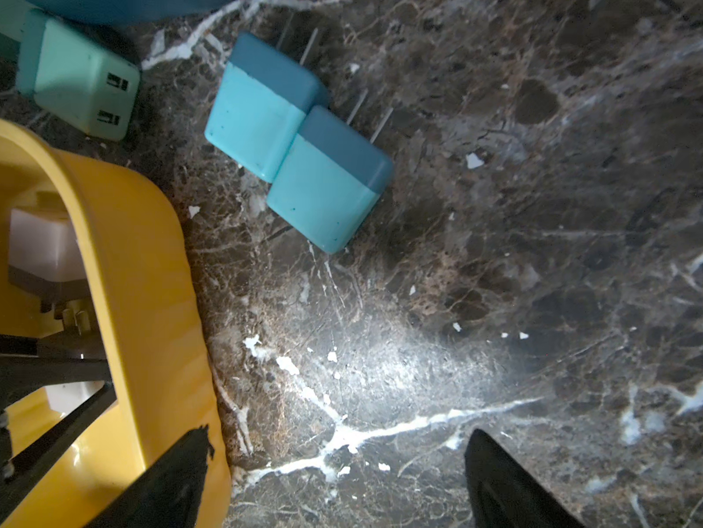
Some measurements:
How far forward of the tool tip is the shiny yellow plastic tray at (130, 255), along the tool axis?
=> 4.6 centimetres.
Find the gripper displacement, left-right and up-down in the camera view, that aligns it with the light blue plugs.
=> Left: 3.4 centimetres, then up: 8.4 centimetres.
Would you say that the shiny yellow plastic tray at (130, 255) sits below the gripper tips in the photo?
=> No.
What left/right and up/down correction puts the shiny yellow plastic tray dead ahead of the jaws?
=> Left: 8.3 centimetres, then up: 3.9 centimetres.
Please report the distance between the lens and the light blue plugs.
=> 12.7 centimetres.
